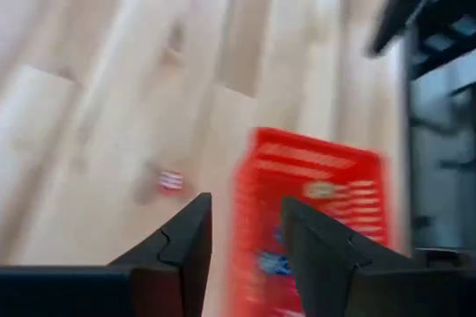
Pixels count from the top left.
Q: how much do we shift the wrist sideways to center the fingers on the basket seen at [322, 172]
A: 0.075 meters to the right.
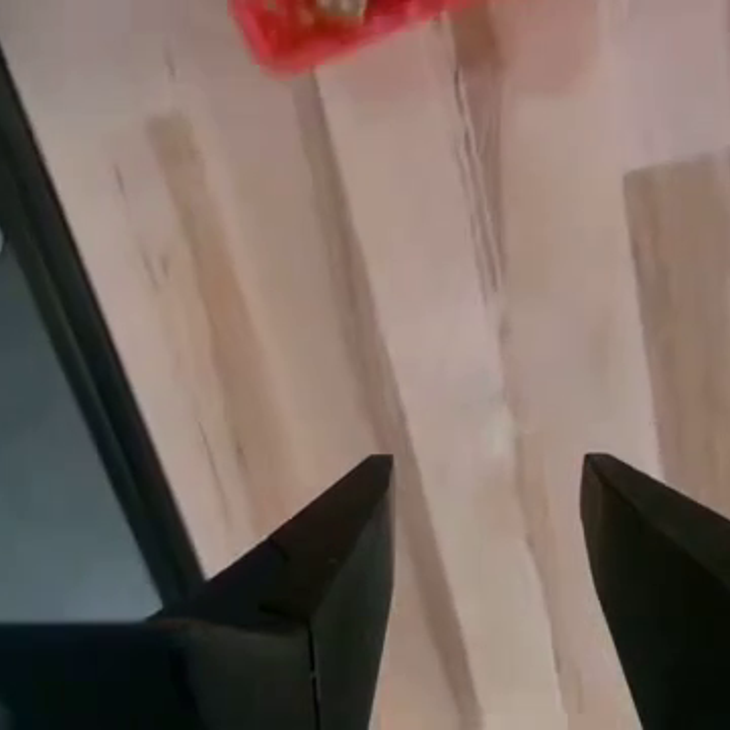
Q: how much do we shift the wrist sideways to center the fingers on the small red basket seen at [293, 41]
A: 0.046 meters to the left.
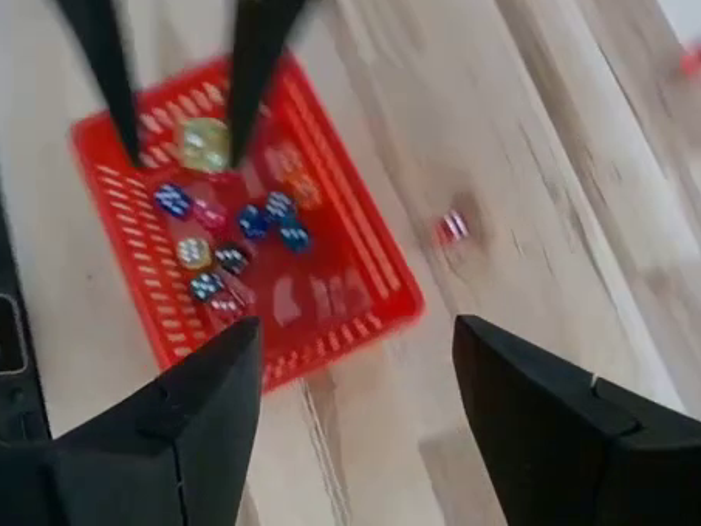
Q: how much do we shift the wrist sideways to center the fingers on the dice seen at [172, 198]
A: 0.090 meters to the left.
